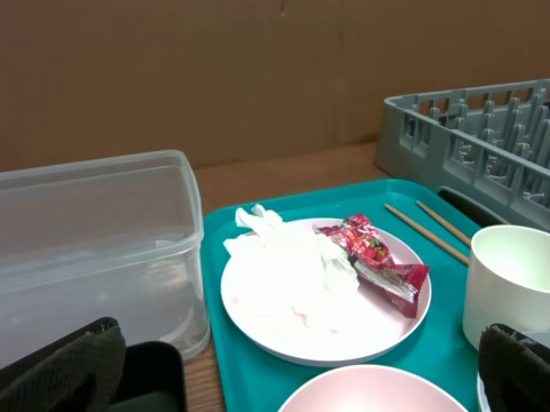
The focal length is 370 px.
Query: In a 1x2 grid whose cells are indexed by increasing x, which cell contains the white plate at (379, 327), column 0 or column 1?
Result: column 1
Query: The white plate at (379, 327) should sit in the middle of the final image. Trimming is not allowed, only adding canvas: which side, left or right?
Result: right
